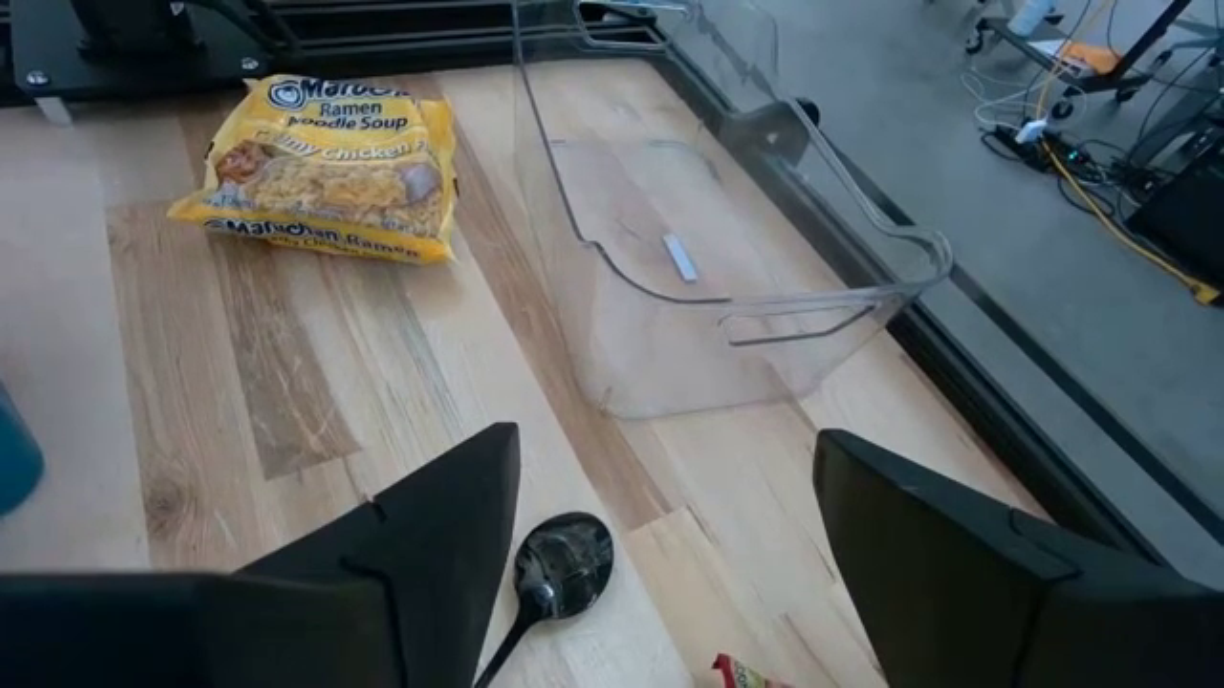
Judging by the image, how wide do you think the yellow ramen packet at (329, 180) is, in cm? 12.9 centimetres
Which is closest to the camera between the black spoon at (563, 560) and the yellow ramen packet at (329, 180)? the black spoon
